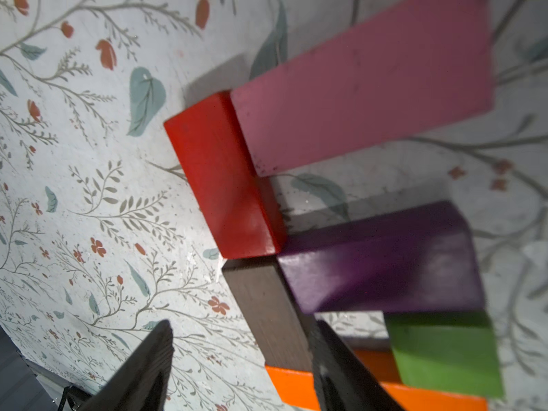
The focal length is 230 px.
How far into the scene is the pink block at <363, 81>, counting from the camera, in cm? 6.2 cm
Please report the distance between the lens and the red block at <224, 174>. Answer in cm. 8.5 cm
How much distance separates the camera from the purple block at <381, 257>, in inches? 3.2 in
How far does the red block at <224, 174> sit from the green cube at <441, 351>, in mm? 97 mm
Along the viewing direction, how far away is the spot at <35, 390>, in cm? 46.4 cm
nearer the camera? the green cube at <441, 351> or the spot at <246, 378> the green cube at <441, 351>
